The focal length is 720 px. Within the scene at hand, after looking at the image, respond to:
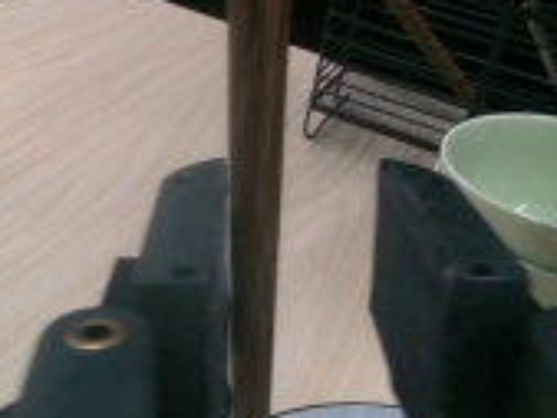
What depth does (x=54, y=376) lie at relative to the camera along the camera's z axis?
0.215 ft

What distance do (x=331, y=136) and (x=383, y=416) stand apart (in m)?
0.270

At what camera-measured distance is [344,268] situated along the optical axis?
392 mm

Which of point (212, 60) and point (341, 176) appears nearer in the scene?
point (341, 176)

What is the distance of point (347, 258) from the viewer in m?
0.400

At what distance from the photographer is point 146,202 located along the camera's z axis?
15.95 inches

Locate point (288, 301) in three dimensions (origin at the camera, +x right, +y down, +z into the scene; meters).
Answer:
(0.004, 0.046, 0.363)

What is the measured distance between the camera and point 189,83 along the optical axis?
529 millimetres

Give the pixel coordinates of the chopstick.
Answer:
[262, 110]

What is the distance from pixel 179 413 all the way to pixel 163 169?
362mm

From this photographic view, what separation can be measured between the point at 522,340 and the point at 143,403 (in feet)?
0.132

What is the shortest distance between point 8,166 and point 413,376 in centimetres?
36.8

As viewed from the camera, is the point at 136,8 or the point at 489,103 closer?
the point at 489,103

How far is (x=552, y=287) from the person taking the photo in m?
0.313

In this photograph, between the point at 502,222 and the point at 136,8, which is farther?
the point at 136,8

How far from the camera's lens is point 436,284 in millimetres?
80

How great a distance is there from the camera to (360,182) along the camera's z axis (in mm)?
464

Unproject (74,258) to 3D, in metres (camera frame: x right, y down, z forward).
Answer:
(-0.104, 0.025, 0.358)
